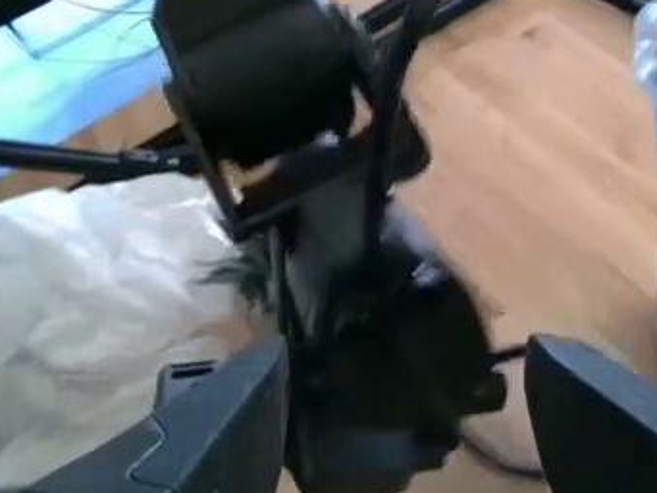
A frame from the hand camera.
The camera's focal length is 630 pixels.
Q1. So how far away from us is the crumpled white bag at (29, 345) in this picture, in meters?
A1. 0.460

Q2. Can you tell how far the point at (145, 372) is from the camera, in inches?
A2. 18.5

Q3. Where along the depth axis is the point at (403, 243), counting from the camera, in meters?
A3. 0.195

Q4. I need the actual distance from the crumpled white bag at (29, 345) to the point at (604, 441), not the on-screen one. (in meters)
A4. 0.460

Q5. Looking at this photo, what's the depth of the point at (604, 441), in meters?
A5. 0.078

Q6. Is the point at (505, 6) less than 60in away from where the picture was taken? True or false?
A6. true

